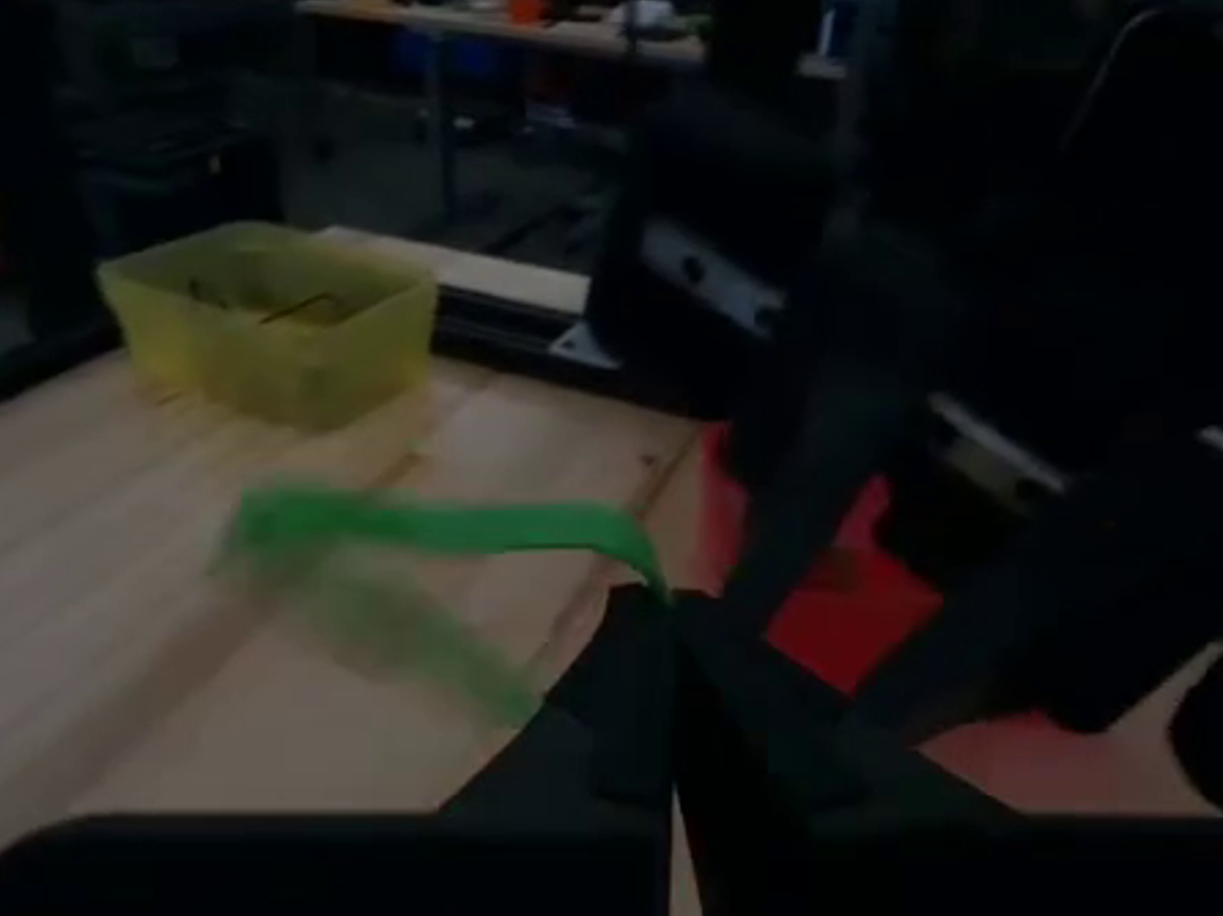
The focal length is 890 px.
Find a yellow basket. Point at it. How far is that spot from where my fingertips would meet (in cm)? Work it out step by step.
Where the fingertips would meet: at (681, 640), depth ≈ 11.0 cm
Yellow basket: at (242, 286), depth ≈ 64.3 cm
Ahead = object depth − fingertip depth = 64.3 − 11.0 = 53.3 cm
Right of the fingertips ≈ -26.9 cm
Down from the fingertips ≈ -16.3 cm
Straight-line distance = √(ahead² + right² + down²) = √(53.3² + (-26.9)² + (-16.3)²) = 61.9 cm
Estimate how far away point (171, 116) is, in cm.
232.3
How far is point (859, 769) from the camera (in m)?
0.064
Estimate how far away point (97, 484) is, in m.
0.469
